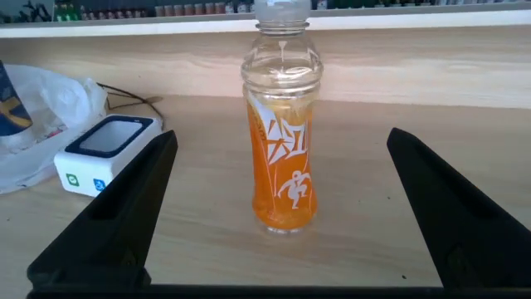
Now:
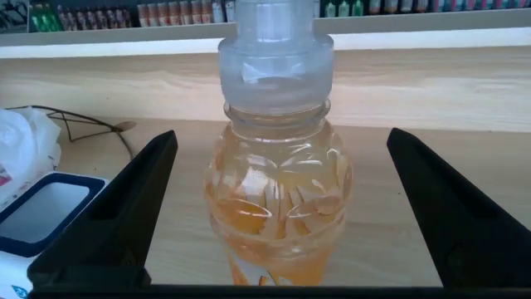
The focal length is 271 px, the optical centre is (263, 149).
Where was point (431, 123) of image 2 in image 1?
[407, 97]
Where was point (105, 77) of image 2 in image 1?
[139, 58]
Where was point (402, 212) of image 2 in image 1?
[375, 153]
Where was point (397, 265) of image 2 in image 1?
[366, 181]
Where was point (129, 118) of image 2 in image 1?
[157, 94]
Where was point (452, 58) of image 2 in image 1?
[421, 42]
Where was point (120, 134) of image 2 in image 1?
[151, 104]
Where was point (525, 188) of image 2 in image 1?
[472, 140]
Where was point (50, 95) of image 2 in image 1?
[89, 74]
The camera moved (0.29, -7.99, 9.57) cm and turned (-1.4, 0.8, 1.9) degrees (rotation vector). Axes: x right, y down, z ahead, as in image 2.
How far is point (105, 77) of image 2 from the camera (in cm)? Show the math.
In image 1: (139, 58)
Lens distortion: small
Without the rotation = (139, 58) rotated by (1.4, -0.8, -1.9) degrees = (130, 54)
Parallax in x = 130 − 105 = 25 px
Pixels from centre = 130 − 263 = -133 px
Depth = (focal length × move right − pixels from centre × move ahead) ÷ parallax = (271 × 0.29 − (-133) × 9.57) ÷ 25 = (78.59 − (-1272.81)) ÷ 25 = 1351.4 ÷ 25 = 54.1 cm
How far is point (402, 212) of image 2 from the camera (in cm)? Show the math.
In image 1: (375, 153)
Lens distortion: small
Without the rotation = (375, 153) rotated by (1.4, -0.8, -1.9) degrees = (371, 143)
Parallax in y = 143 − 212 = -69 px
Pixels from centre = 143 − 149 = -6 px
Depth = (focal length × move down − pixels from centre × move ahead) ÷ parallax = (271 × (-7.99) − (-6) × 9.57) ÷ (-69) = (-2165.29 − (-57.42)) ÷ (-69) = -2107.87 ÷ (-69) = 30.5 cm
